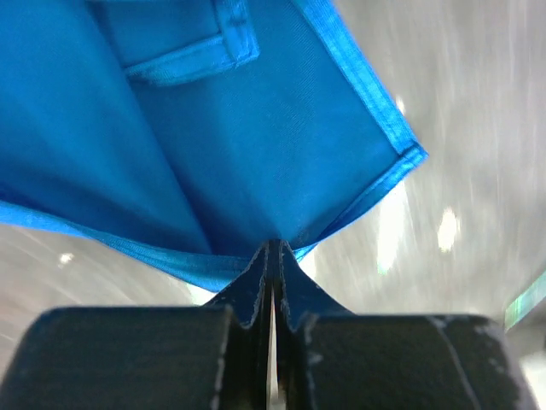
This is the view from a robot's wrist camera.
Looking at the image, is the blue fabric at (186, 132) situated on the gripper's left or right?
left
